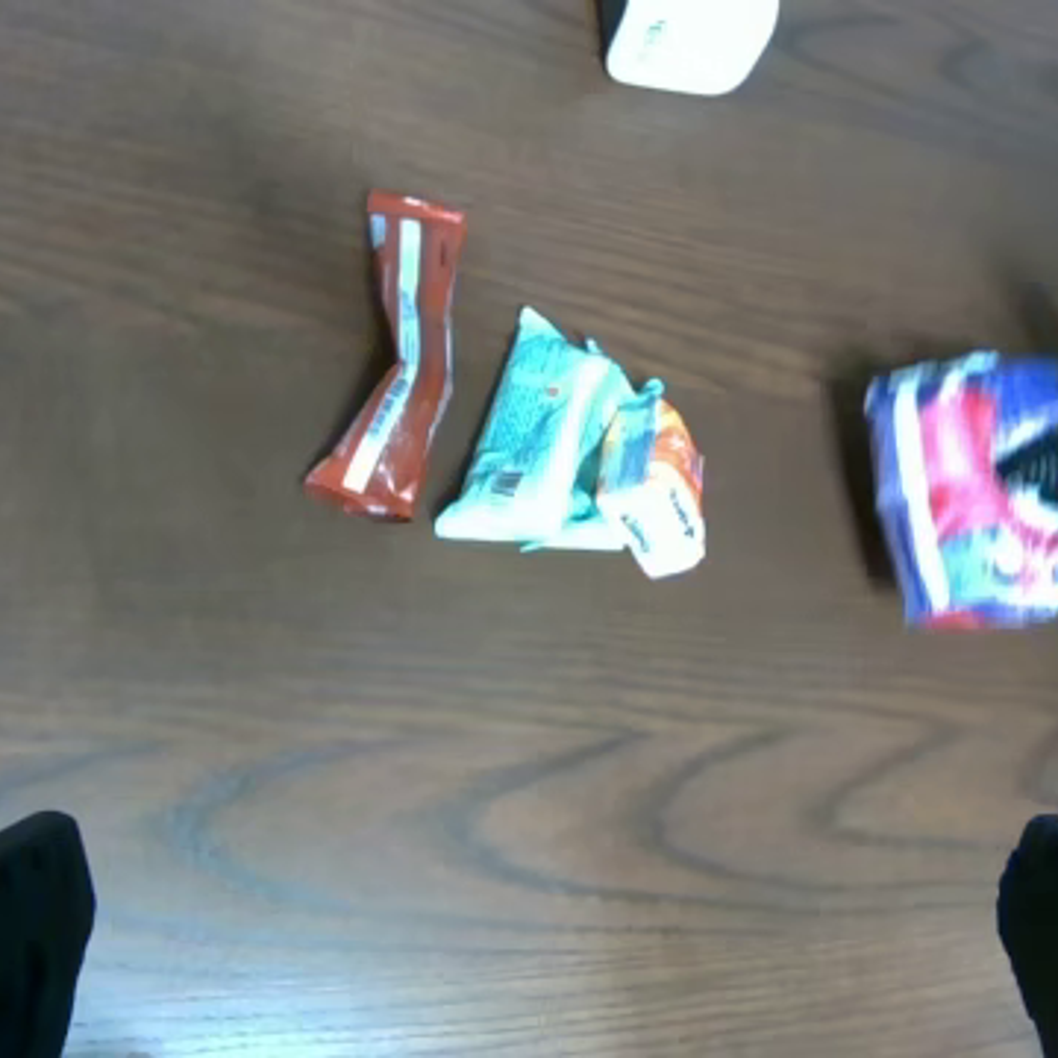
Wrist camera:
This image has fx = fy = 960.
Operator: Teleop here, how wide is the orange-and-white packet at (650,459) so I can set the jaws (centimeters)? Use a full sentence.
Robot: A grasp on the orange-and-white packet at (650,459) requires a jaw opening of about 5 cm.
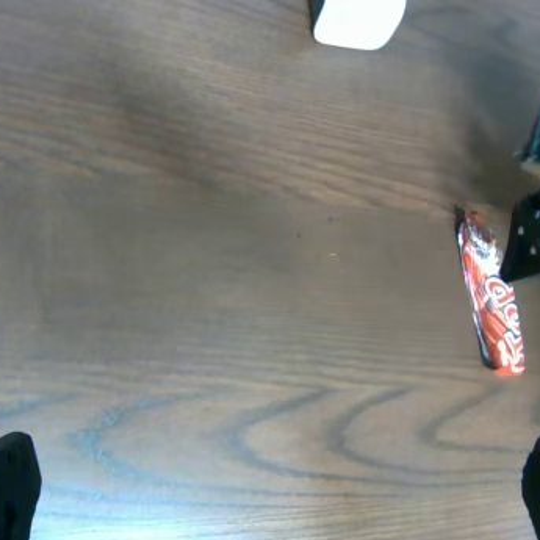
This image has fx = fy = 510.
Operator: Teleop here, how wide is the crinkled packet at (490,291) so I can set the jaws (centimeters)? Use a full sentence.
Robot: A grasp on the crinkled packet at (490,291) requires a jaw opening of about 4 cm.
